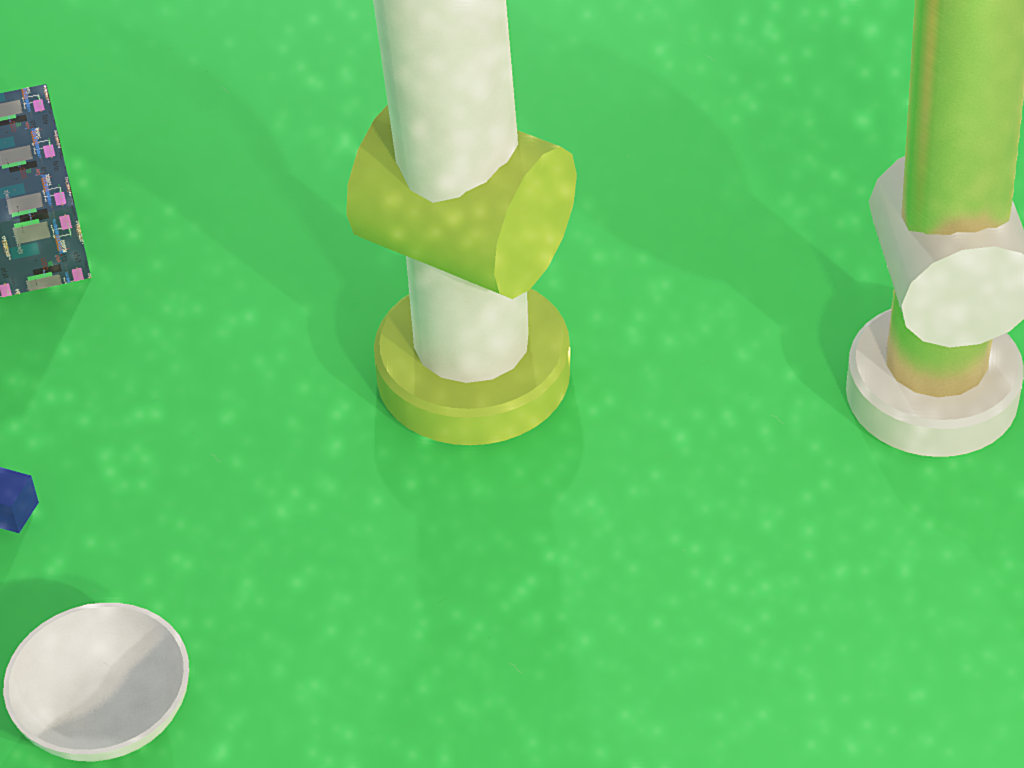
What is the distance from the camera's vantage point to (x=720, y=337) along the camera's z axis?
1620 mm

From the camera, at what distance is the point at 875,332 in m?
1.570

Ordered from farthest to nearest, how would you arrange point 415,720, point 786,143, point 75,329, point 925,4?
point 786,143 > point 75,329 > point 415,720 > point 925,4

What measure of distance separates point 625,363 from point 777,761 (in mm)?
328

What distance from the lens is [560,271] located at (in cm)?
166.7

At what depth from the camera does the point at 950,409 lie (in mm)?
1522

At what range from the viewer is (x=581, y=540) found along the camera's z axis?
1.504m

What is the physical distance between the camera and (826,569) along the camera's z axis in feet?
4.865

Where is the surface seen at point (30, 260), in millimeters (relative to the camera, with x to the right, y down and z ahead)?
(-332, -85, 1649)

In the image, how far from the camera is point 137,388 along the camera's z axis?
1.605 m

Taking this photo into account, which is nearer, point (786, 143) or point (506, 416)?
point (506, 416)

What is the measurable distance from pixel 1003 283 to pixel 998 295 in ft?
0.033

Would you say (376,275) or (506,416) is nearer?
(506,416)

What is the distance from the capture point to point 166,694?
142.2 centimetres

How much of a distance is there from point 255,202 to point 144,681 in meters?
0.425

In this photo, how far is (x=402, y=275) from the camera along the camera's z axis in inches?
65.73

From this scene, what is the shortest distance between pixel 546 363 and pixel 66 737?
39.2 cm

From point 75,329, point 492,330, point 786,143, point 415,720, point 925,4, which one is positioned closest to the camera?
point 925,4

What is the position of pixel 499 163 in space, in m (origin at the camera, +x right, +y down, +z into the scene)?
(-0.007, -0.131, 1.423)

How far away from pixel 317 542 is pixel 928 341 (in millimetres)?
401

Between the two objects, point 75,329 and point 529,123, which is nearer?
point 75,329

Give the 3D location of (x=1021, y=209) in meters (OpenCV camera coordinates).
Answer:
(0.361, -0.124, 1.695)

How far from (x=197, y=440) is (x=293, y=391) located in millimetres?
74
